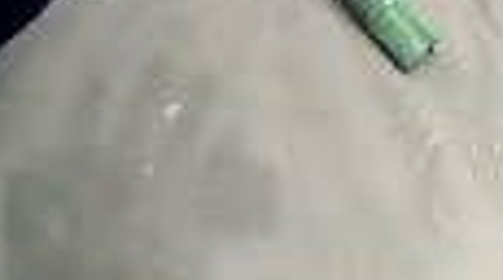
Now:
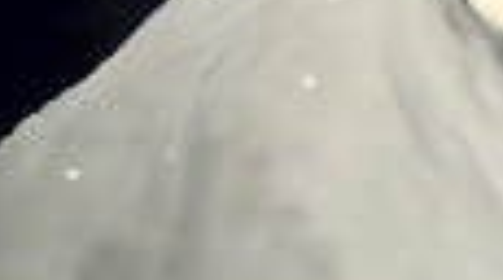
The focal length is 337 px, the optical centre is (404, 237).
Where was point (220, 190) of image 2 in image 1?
[294, 10]
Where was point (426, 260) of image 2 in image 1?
[482, 106]
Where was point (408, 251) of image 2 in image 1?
[468, 95]
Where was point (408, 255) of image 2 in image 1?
[467, 99]
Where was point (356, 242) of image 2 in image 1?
[423, 78]
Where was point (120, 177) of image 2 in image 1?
out of view
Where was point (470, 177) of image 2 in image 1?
out of view
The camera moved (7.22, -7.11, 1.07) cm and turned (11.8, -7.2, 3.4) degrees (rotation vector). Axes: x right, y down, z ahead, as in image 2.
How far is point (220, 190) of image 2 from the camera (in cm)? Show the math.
Same point in image 1: (294, 10)
Lens distortion: too large to triangulate
Depth by eye ≈ 21.4 cm
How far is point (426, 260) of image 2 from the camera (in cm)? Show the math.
Same point in image 1: (482, 106)
Lens distortion: too large to triangulate
Depth by eye ≈ 24.8 cm
